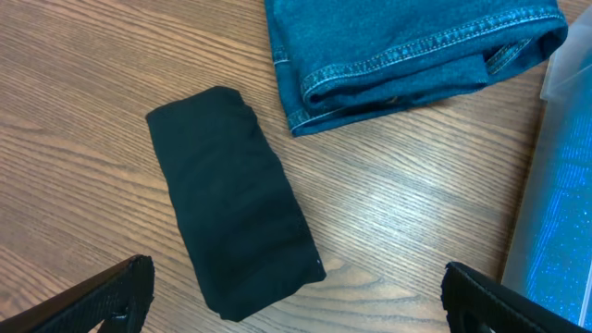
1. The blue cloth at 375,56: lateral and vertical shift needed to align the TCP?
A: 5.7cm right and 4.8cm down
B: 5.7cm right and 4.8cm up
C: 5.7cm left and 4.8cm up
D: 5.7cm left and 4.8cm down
B
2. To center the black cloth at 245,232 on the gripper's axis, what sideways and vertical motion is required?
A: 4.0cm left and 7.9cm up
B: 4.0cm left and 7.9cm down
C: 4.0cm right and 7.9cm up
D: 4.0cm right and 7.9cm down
B
